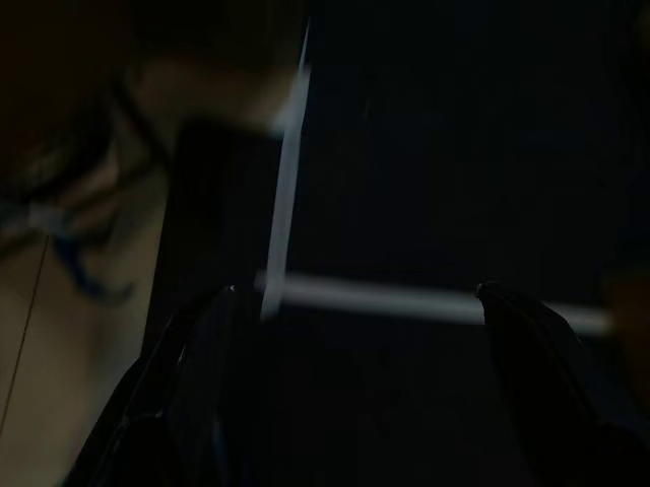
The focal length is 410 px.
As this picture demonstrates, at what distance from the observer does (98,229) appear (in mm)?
800

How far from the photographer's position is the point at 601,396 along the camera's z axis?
2.55 inches

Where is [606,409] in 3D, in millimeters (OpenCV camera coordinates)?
(44, 26, 63)

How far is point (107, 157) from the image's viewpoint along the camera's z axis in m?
0.809

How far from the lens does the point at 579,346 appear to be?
75 mm

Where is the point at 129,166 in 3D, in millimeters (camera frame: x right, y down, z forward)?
(-376, -137, 795)

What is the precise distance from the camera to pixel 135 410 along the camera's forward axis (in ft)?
0.217

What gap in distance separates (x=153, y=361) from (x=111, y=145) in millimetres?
858

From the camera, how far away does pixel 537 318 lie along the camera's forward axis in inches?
3.24

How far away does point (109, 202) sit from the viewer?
801 millimetres

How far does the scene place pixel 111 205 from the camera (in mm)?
799

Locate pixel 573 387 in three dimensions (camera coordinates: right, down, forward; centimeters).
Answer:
(4.1, 2.5, 6.7)

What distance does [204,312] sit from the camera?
91 mm
